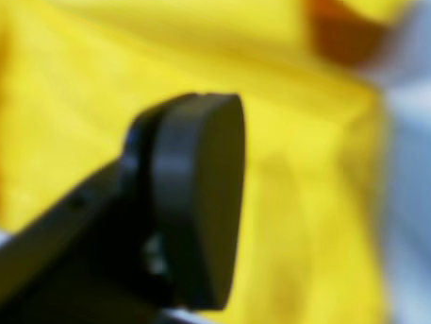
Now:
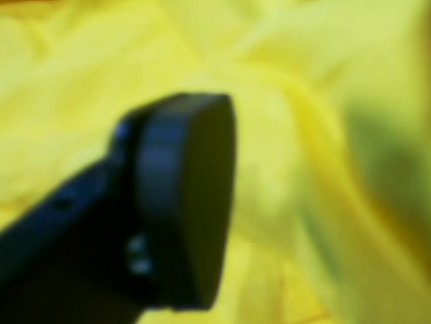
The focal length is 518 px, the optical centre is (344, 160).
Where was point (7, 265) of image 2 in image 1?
on the gripper
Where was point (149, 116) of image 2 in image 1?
on the gripper
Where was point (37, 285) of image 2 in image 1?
on the gripper
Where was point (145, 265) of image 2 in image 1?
on the gripper
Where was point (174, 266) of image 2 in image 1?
on the gripper
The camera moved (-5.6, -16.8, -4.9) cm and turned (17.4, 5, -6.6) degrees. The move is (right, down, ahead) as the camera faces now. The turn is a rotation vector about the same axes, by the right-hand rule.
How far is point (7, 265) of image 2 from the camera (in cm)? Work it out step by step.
Same point in image 1: it moves with the camera, so can't triangulate
Depth by eye ≈ 6.5 cm
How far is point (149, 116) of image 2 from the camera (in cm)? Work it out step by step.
Same point in image 1: it moves with the camera, so can't triangulate
Depth by eye ≈ 8.6 cm
